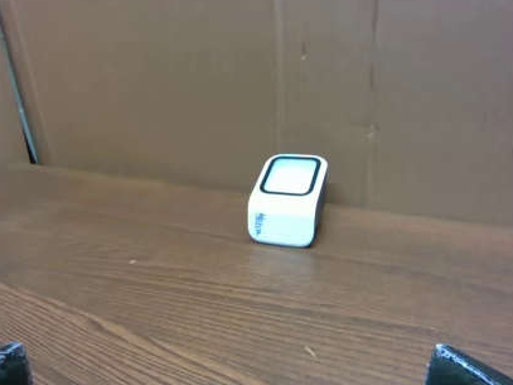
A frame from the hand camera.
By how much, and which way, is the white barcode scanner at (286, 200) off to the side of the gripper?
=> To line the gripper up with the white barcode scanner at (286, 200), it needs to move 7.5 centimeters right.
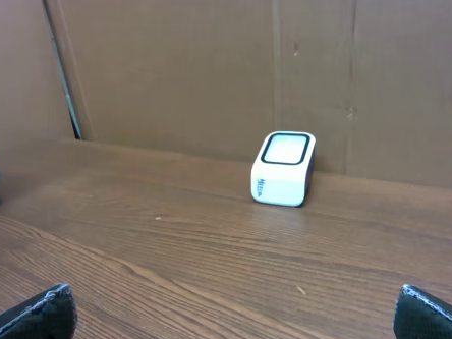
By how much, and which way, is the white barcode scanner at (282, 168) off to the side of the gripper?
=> To line the gripper up with the white barcode scanner at (282, 168), it needs to move 7.5 centimeters right.
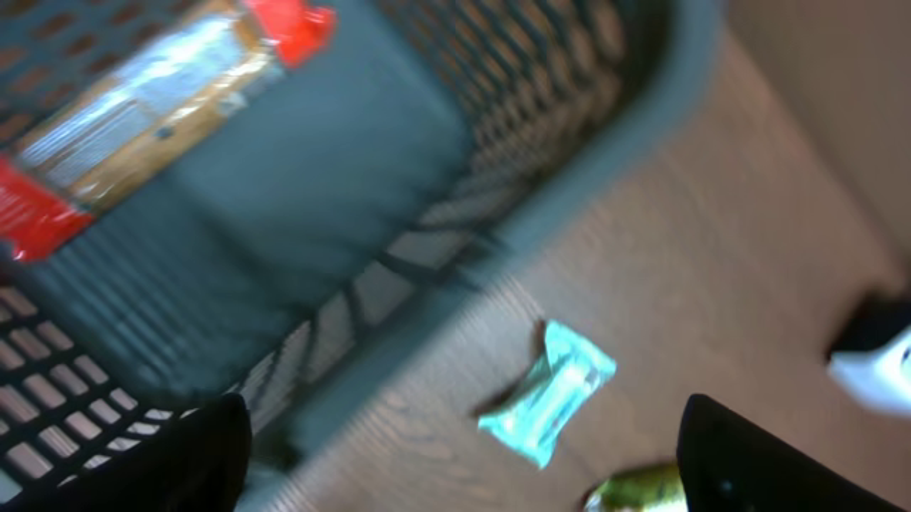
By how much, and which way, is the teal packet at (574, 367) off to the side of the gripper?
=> To line the gripper up with the teal packet at (574, 367), it needs to move 11.2 centimeters right.
